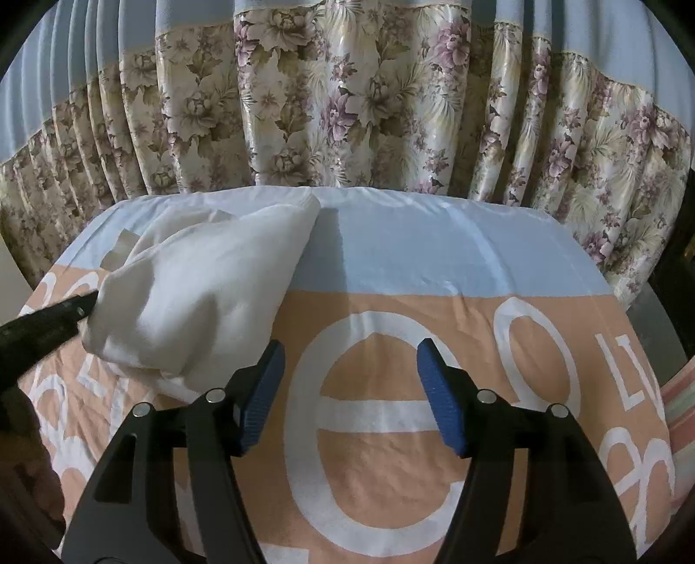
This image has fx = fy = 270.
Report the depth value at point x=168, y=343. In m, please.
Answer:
0.148 m
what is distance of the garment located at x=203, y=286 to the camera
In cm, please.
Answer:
18.1 cm
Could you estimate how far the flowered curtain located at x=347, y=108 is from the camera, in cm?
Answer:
46.1 cm
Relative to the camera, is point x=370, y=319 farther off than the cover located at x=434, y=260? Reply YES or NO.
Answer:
NO
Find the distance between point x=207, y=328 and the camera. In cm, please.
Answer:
16.8 cm
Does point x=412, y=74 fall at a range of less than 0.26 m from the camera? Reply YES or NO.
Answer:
NO
